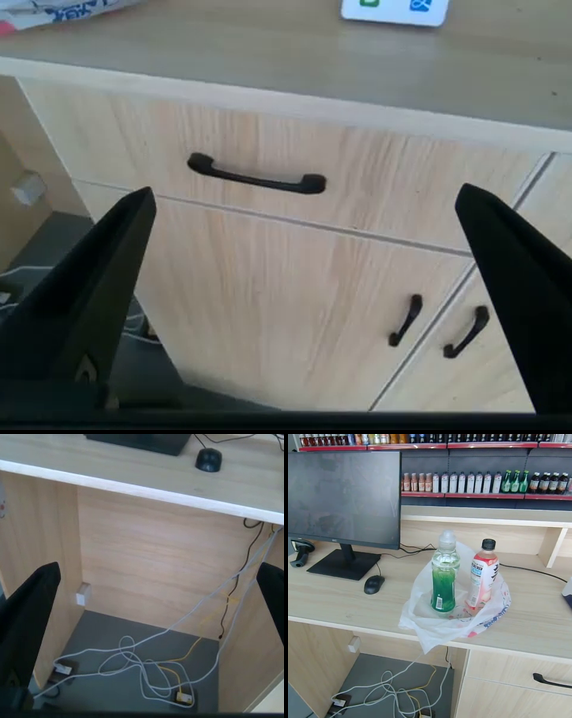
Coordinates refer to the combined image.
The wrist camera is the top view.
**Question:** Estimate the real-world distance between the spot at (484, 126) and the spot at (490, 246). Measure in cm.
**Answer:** Close to 12.9 cm.

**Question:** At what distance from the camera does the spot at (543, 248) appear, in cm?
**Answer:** Looks like 9.2 cm.

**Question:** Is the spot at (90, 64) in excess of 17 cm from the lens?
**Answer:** yes

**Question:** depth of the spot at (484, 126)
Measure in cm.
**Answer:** Roughly 21.0 cm from the viewpoint.

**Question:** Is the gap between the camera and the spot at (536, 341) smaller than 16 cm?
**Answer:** yes

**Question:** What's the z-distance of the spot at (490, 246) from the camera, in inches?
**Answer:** I'd say 4.2 in.

